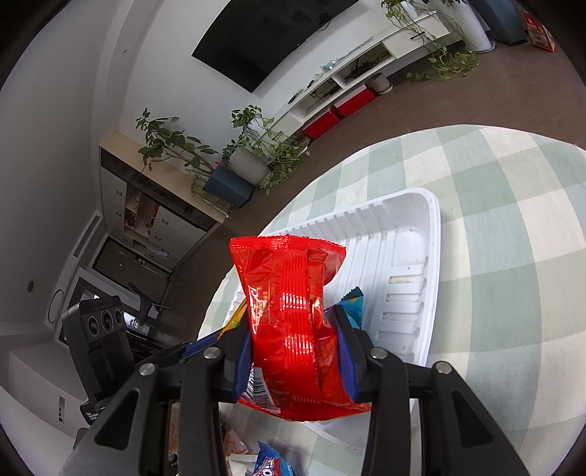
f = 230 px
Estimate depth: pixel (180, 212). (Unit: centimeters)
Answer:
323.6 centimetres
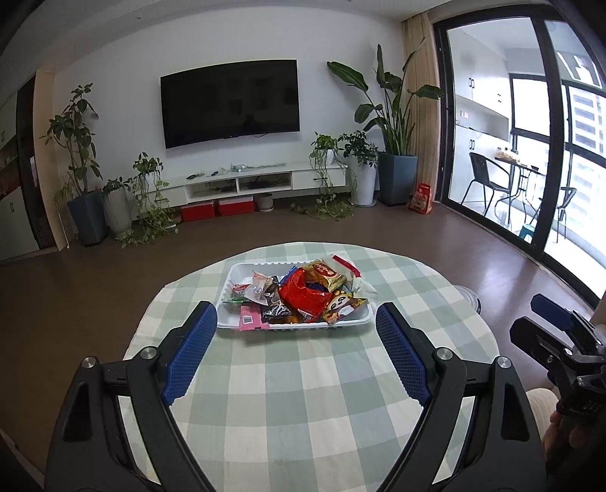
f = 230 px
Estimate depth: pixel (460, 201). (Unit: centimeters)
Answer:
239.1 centimetres
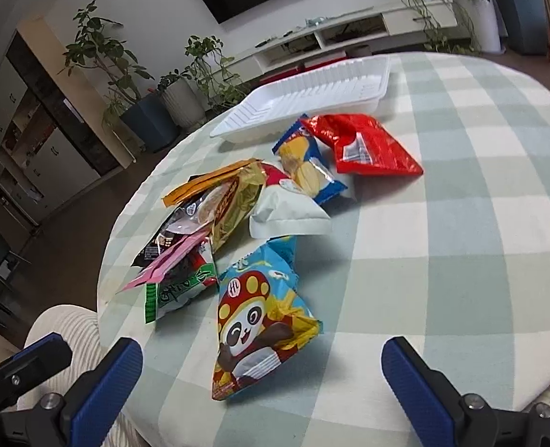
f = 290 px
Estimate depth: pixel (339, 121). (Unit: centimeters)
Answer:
25.0 centimetres
